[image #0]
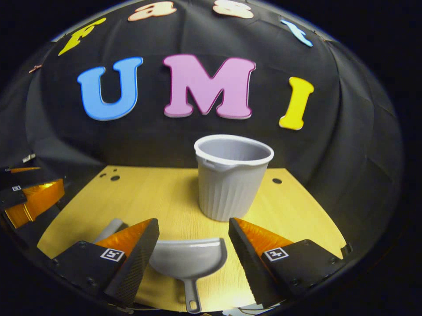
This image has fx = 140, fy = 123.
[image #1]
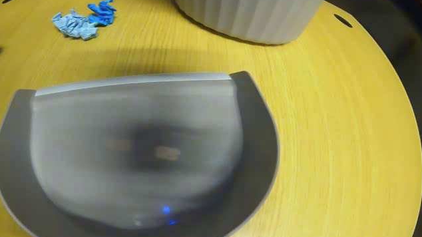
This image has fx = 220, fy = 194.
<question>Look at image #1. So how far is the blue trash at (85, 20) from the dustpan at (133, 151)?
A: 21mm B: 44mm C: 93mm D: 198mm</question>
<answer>D</answer>
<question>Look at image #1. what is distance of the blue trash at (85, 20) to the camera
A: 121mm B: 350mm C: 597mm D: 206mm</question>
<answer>D</answer>
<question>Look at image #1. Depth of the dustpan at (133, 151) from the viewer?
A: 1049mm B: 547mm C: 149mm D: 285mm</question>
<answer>C</answer>
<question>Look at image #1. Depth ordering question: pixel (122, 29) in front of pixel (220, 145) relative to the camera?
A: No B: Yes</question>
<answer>A</answer>
